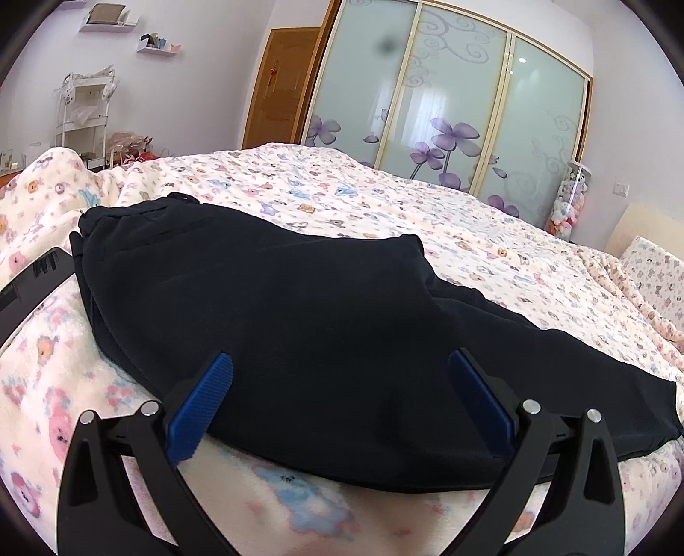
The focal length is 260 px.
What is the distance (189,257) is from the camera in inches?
6.59

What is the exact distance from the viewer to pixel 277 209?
422 millimetres

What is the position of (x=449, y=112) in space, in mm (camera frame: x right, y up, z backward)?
(877, 1365, -1691)

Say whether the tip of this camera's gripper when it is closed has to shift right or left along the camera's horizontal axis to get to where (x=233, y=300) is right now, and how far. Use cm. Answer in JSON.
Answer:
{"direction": "left", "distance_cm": 6.4}

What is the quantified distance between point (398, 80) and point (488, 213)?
60.68 inches

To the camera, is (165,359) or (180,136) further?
(180,136)

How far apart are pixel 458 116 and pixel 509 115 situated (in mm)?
465

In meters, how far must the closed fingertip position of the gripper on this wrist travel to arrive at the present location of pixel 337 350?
0.006

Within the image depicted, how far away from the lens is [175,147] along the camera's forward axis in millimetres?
1920

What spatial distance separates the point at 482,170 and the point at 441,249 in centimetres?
189.0

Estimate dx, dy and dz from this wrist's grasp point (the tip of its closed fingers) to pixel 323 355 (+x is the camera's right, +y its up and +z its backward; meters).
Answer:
(-0.009, -0.005, -0.002)

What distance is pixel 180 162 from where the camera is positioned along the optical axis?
0.457 metres

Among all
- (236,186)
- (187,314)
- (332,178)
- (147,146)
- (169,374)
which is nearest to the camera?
(169,374)

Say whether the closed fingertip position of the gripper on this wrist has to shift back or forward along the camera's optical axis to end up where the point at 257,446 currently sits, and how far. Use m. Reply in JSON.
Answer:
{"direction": "back", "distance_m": 0.041}

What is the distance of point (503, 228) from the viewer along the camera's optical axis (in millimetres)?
856

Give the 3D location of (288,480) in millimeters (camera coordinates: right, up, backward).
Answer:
(-22, -83, -83)

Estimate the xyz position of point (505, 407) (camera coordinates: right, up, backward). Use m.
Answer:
(0.052, -0.040, -0.064)

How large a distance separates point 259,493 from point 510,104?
2.520 metres

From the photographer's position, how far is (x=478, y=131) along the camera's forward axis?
5.516 ft

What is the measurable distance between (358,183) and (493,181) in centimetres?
168.4

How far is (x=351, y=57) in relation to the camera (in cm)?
168.2

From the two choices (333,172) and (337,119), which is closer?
(333,172)

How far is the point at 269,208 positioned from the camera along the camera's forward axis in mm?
416

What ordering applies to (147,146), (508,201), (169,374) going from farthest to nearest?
(508,201), (147,146), (169,374)

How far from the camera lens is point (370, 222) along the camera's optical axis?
0.453m

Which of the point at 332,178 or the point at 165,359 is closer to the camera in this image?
the point at 165,359

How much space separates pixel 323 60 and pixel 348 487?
8.703 ft
